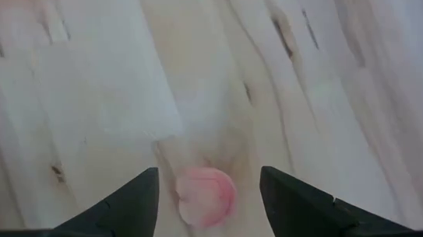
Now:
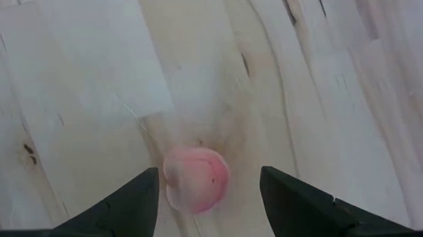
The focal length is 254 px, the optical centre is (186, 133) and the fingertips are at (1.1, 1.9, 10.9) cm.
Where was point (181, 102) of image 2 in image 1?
[190, 127]
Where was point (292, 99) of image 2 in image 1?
[290, 122]
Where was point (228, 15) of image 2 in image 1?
[232, 50]
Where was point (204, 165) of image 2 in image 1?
[212, 184]
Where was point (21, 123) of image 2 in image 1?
[50, 148]
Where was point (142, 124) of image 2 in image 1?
[156, 147]
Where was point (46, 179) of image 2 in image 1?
[71, 195]
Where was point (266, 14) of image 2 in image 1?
[265, 48]
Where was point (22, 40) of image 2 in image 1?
[53, 73]
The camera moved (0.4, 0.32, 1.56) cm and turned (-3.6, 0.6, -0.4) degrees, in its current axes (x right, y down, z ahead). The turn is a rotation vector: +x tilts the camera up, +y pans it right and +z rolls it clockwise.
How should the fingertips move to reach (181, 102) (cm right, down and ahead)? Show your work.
Match in image 1: (190, 127)
Lens distortion: small
With the camera's turn undone = (190, 127) rotated by (3.6, -0.6, 0.4) degrees = (187, 111)
Shift in y = 111 - 102 = 9 px, too small to triangulate
Estimated depth ≈ 13.2 cm
Right of the camera = (x - centre x) · depth / focal length = (181 - 186) · 13.2 / 254 = -0.3 cm
Down from the camera = (y - centre y) · depth / focal length = (102 - 133) · 13.2 / 254 = -1.6 cm
Offset = (right, down, depth) - fingertips = (-0.3, -1.6, 13.2) - (1.1, 1.9, 10.9) = (-1.4, -3.5, 2.3) cm
If I closed now, would that point be between the fingertips? no
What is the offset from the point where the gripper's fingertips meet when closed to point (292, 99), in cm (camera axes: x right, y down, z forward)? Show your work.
Match in image 1: (290, 122)
Lens distortion: small
With the camera's turn undone = (290, 122) rotated by (3.6, -0.6, 0.4) degrees = (288, 107)
Shift in y = 107 - 99 = 8 px, too small to triangulate
Estimated depth ≈ 14.1 cm
Right of the camera = (x - centre x) · depth / focal length = (292 - 186) · 14.1 / 254 = 5.9 cm
Down from the camera = (y - centre y) · depth / focal length = (99 - 133) · 14.1 / 254 = -1.9 cm
Offset = (right, down, depth) - fingertips = (5.9, -1.9, 14.1) - (1.1, 1.9, 10.9) = (4.8, -3.8, 3.2) cm
If I closed now, would that point be between the fingertips? no
